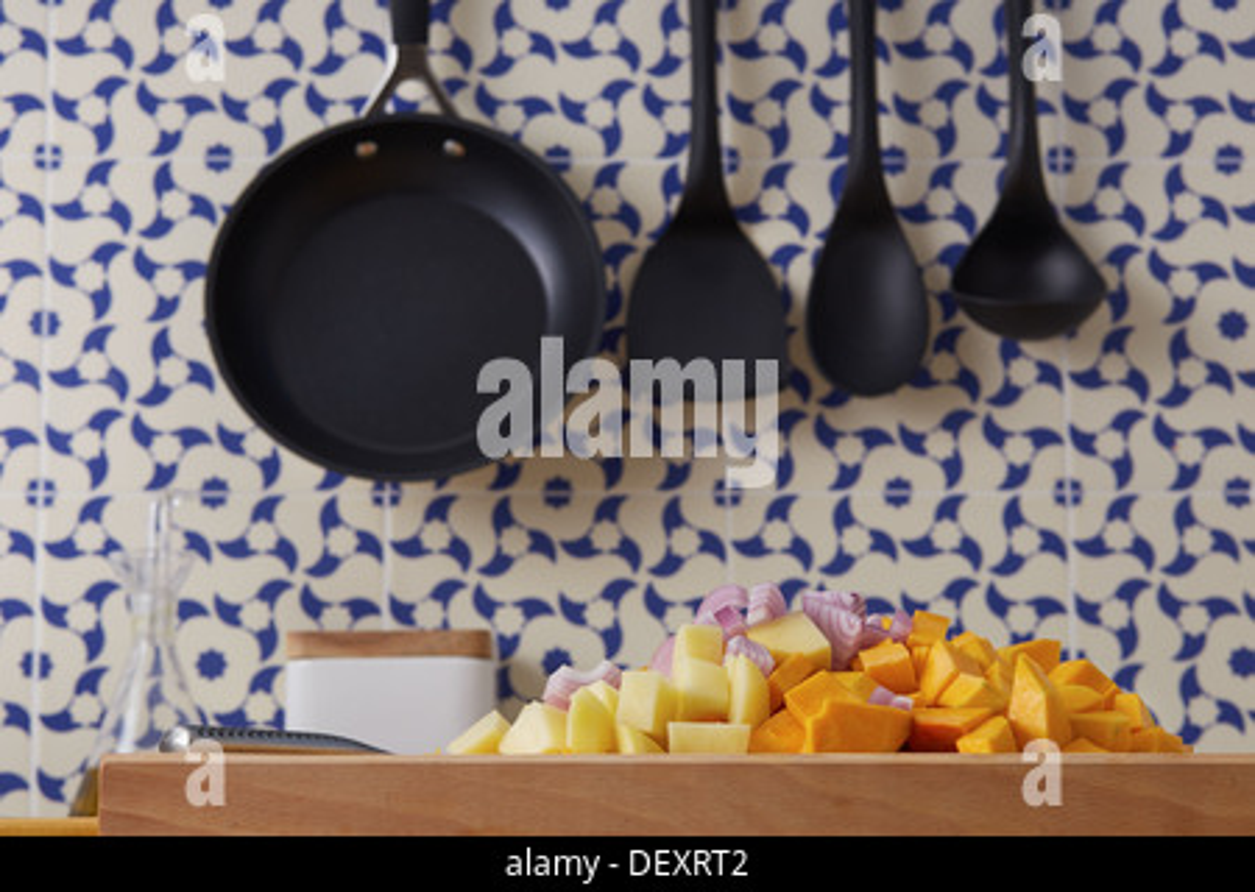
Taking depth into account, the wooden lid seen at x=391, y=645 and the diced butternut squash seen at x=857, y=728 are 0.72m apart.
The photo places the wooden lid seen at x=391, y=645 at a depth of 1.48m.
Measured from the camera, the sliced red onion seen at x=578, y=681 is 0.91m away.
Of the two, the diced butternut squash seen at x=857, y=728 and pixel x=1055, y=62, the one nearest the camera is the diced butternut squash seen at x=857, y=728.
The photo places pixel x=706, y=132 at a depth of 1.57m.
